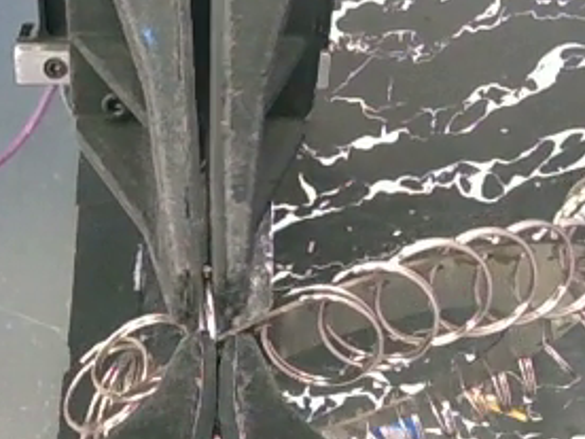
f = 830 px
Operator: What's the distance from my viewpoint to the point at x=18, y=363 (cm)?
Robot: roughly 57.9 cm
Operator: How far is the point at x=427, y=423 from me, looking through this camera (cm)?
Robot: roughly 45.7 cm
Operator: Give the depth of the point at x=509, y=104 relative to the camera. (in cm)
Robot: roughly 50.2 cm
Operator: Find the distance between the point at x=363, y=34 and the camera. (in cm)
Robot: roughly 55.8 cm
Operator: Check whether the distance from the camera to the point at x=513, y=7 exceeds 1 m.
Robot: nope
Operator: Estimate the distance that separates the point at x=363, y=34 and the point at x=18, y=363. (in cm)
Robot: roughly 33.1 cm
